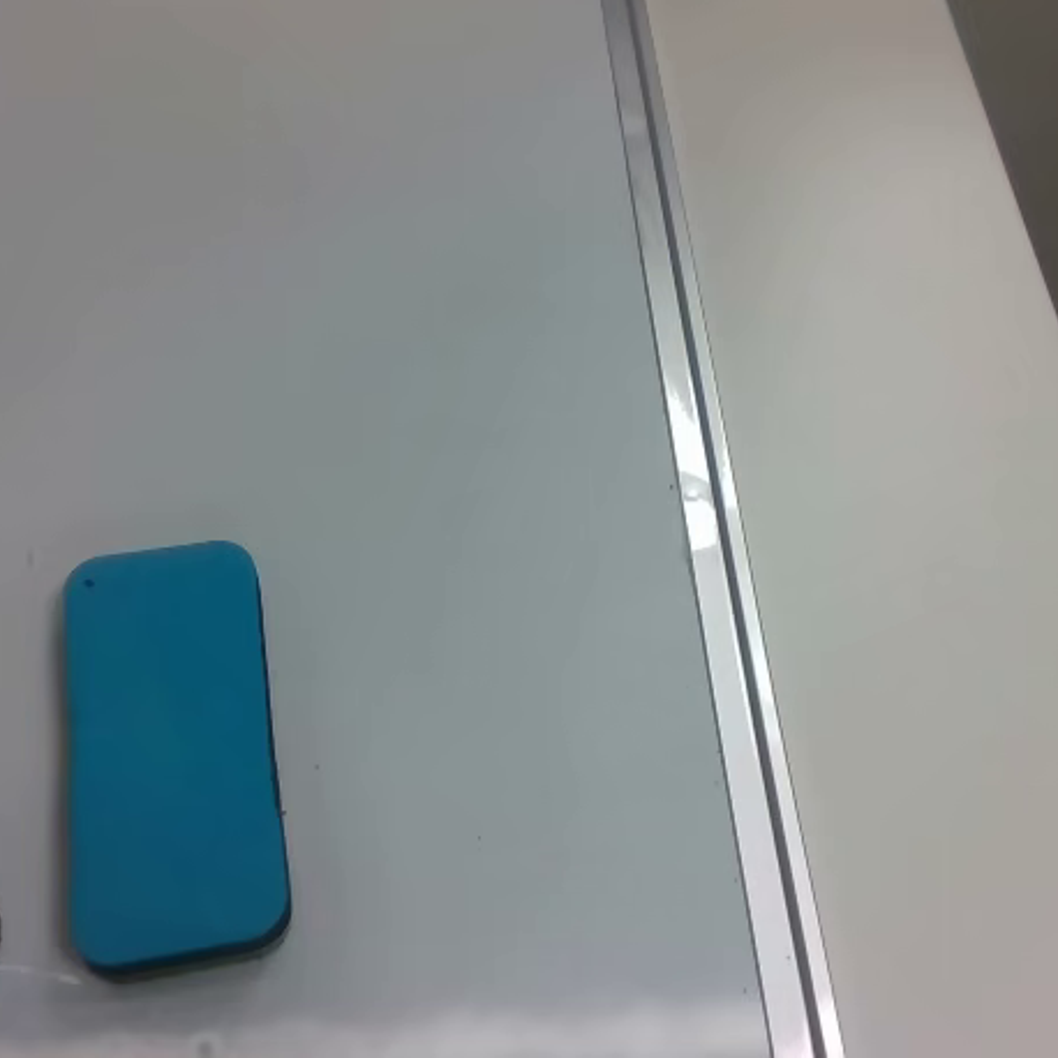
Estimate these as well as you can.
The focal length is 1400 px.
Find the true width of the eraser at pixel [174, 754]. ~55 mm.
What is the real-world size of the eraser at pixel [174, 754] at its longest? ~120 mm.
